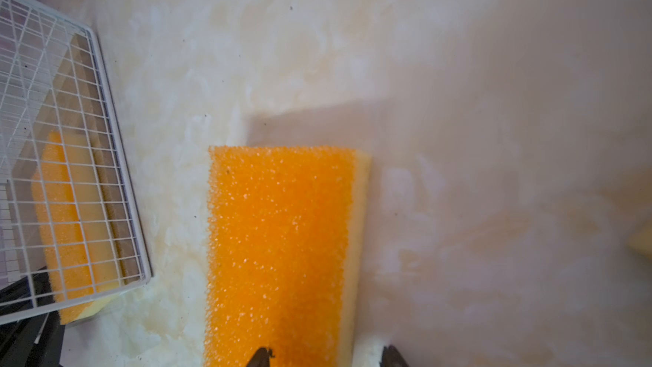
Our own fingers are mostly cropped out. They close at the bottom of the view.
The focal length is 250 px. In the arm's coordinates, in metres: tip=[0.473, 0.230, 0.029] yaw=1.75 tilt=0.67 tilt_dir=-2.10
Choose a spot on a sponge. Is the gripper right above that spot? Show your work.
Sponge: at (287, 197)
Where the gripper would land: (321, 361)
Gap right in the picture ≈ -0.012 m
Gap up in the picture ≈ 0.058 m
Picture right, in the arm's axes = (cos(yaw), sin(yaw)) = (cos(1.75), sin(1.75)) = (-0.178, 0.984)
Picture up, in the arm's axes = (-sin(yaw), cos(yaw)) = (-0.984, -0.178)
Move = gap right · picture right + gap up · picture up = -0.012 · (-0.178, 0.984) + 0.058 · (-0.984, -0.178) = (-0.055, -0.022) m
New position = tip + move = (0.473, 0.230) + (-0.055, -0.022) = (0.418, 0.208) m
Distance to move = √((-0.055)² + (-0.022)²) = 0.059 m
Lined up (within 0.02 m)? 0.059 ≥ 0.02, so no
